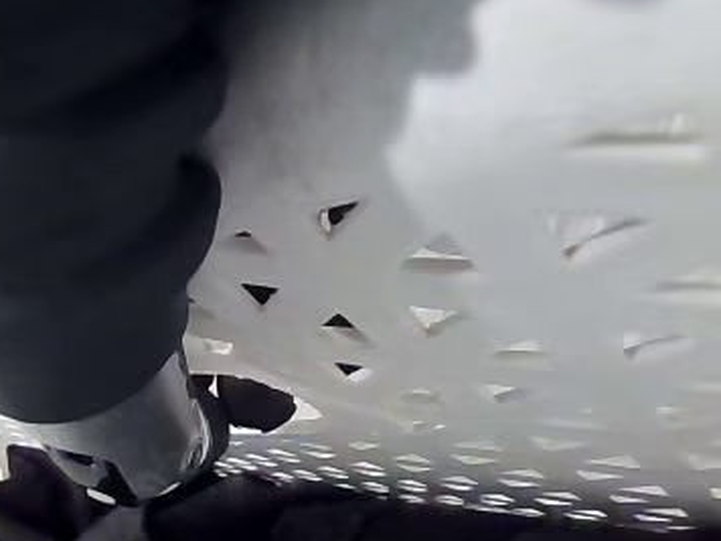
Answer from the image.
Operator: From this vantage point, how far off is the point at (207, 98)?
1: 2.2in 2: 0.6in 3: 1.1in 4: 0.3in
Robot: 1
Operator: What's the distance between the point at (531, 31) and the point at (667, 416)?
1: 2.8in 2: 8.2in 3: 5.7in 4: 4.0in
Robot: 1
Operator: Estimate how far from the lens the point at (296, 404) is.
1: 2.5in 2: 4.9in
Robot: 2
Operator: I want to know how far the point at (679, 424) is from the point at (300, 3).
1: 2.0in 2: 3.4in
Robot: 2
Operator: At what distance from the camera does the point at (679, 424) appear?
1: 2.4in 2: 4.0in
Robot: 2
Operator: Check whether the distance from the camera to the point at (667, 416) is below 2in.
1: Yes 2: No
Robot: 2
Operator: From where the camera is, is the point at (531, 31) the more distant one compared to the point at (282, 282)?
1: Yes 2: No
Robot: 2
